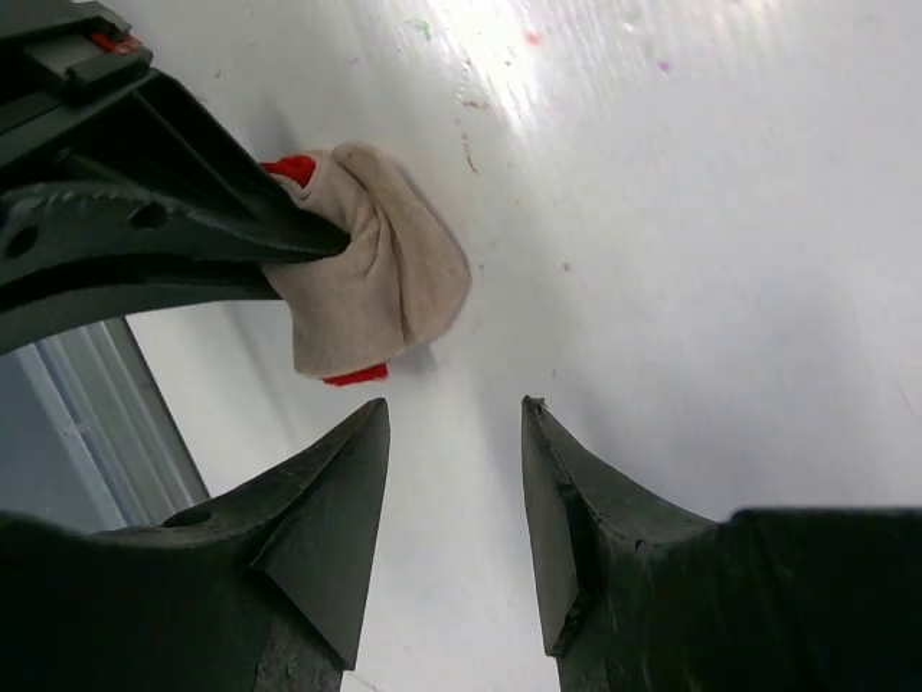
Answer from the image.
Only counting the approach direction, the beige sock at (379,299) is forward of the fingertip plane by 5.7 cm.
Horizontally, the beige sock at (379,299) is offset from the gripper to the left.
